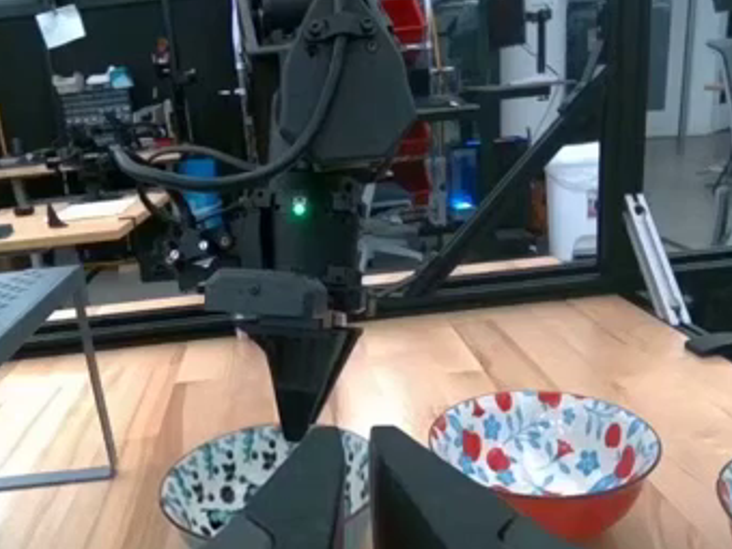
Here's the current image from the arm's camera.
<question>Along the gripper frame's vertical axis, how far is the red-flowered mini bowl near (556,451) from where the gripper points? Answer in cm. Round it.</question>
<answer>down: 15</answer>
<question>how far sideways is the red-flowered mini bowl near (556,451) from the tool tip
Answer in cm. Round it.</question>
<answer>right: 15</answer>
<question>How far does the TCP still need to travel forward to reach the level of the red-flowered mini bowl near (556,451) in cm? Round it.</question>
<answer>28</answer>
